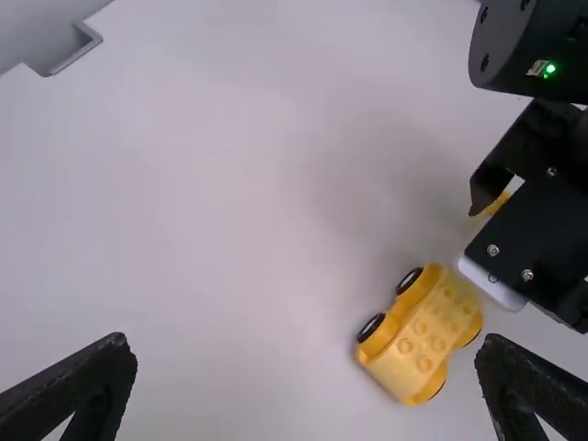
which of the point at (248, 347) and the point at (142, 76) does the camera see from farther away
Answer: the point at (142, 76)
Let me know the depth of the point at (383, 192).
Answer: 31.5 centimetres
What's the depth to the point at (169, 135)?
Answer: 30.9 centimetres
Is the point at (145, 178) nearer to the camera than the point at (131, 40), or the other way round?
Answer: the point at (145, 178)
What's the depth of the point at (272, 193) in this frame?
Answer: 30.2 centimetres
